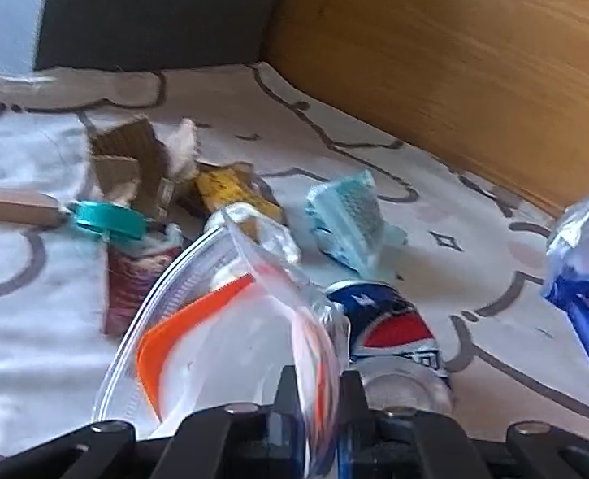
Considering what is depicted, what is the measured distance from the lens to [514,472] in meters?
0.08

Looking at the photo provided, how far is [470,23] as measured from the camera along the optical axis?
2.122 ft

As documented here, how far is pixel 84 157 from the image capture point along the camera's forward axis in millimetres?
515

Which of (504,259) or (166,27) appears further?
(166,27)

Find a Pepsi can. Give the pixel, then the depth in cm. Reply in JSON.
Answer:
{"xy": [391, 328], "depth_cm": 33.7}

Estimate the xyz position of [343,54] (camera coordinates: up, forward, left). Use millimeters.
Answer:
(244, 774, -63)

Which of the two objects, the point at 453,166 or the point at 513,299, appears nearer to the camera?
the point at 513,299

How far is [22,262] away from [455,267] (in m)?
0.35

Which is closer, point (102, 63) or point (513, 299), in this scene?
point (513, 299)

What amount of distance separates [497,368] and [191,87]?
0.51 m

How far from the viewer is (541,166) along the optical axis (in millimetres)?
628

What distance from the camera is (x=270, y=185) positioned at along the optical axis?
0.56m

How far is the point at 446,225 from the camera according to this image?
0.59 meters

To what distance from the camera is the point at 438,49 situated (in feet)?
2.24

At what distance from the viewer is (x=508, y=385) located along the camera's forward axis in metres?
0.38

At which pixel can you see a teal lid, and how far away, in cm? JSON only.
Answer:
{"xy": [106, 218], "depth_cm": 38.3}

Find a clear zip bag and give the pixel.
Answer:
(228, 332)

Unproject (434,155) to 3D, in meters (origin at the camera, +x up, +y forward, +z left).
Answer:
(0.101, 0.716, -0.168)

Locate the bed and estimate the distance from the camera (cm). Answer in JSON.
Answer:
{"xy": [0, 346], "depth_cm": 29.0}

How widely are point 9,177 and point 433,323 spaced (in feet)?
1.15

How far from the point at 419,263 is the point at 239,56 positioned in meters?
0.45
